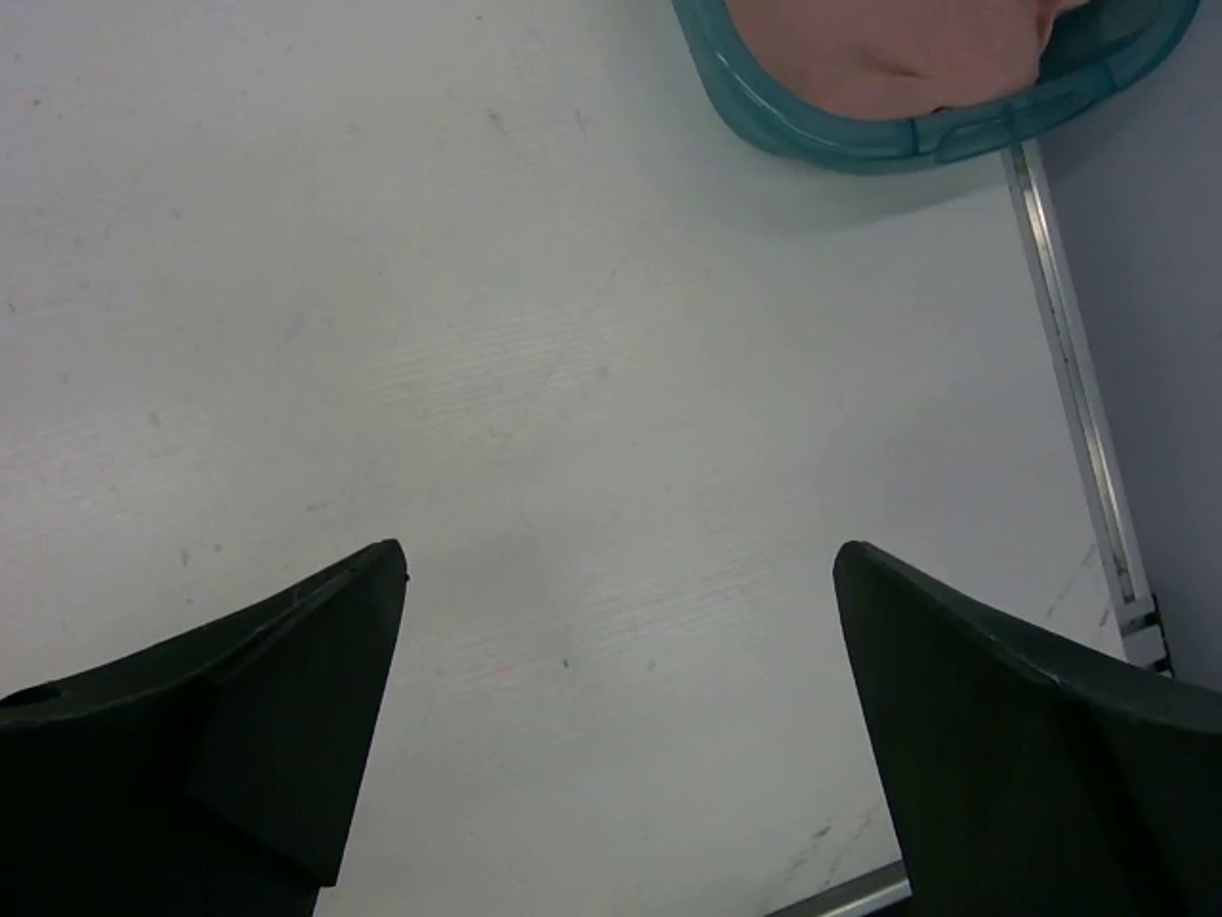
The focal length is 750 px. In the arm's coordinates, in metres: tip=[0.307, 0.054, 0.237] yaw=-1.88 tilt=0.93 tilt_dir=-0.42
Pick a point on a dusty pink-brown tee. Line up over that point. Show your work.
Dusty pink-brown tee: pixel (863, 58)
Going straight down, the gripper lands at: (558, 527)
Gap right in the picture ≈ 0.155 m
Gap up in the picture ≈ 0.243 m
Picture right, in the arm's axes = (cos(yaw), sin(yaw)) = (cos(-1.88), sin(-1.88)) = (-0.304, -0.953)
Picture up, in the arm's axes = (-sin(yaw), cos(yaw)) = (0.953, -0.304)
Move = gap right · picture right + gap up · picture up = 0.155 · (-0.304, -0.953) + 0.243 · (0.953, -0.304) = (0.184, -0.222) m
Goal = tip + move = (0.307, 0.054) + (0.184, -0.222) = (0.491, -0.168) m
Length of the move = √(0.184² + (-0.222)²) = 0.288 m
Lined up before the move (within 0.02 m)? 0.288 ≥ 0.02, so no
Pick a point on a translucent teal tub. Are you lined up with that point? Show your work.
Translucent teal tub: pixel (1110, 42)
Going straight down, the gripper lands at: (558, 527)
Gap right in the picture ≈ 0.263 m
Gap up in the picture ≈ 0.235 m
Picture right, in the arm's axes = (cos(yaw), sin(yaw)) = (cos(-1.88), sin(-1.88)) = (-0.304, -0.953)
Picture up, in the arm's axes = (-sin(yaw), cos(yaw)) = (0.953, -0.304)
Move = gap right · picture right + gap up · picture up = 0.263 · (-0.304, -0.953) + 0.235 · (0.953, -0.304) = (0.144, -0.322) m
Goal = tip + move = (0.307, 0.054) + (0.144, -0.322) = (0.451, -0.268) m
Length of the move = √(0.144² + (-0.322)²) = 0.353 m
Lined up (within 0.02 m)? 0.353 ≥ 0.02, so no
